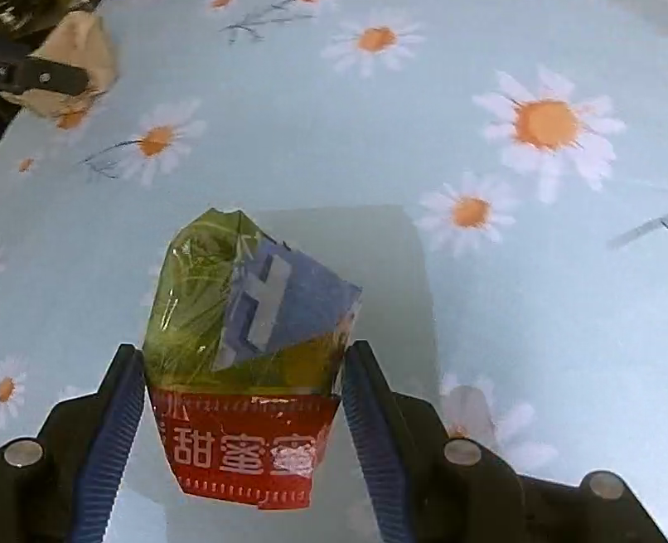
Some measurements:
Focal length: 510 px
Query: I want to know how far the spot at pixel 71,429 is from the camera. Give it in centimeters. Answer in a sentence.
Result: The spot at pixel 71,429 has a depth from the camera of 8.0 cm.
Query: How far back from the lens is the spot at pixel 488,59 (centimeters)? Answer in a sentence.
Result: Relative to the camera, the spot at pixel 488,59 sits at a depth of 21.2 cm.
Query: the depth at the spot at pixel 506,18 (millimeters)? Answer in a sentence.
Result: Looking through the camera, the spot at pixel 506,18 is about 219 mm away.
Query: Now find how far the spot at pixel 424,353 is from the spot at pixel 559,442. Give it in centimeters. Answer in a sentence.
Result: The actual distance between the spot at pixel 559,442 and the spot at pixel 424,353 is close to 5.5 cm.
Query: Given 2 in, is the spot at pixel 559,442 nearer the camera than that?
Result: No.
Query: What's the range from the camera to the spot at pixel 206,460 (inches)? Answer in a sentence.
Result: The depth of the spot at pixel 206,460 is 4.3 in.
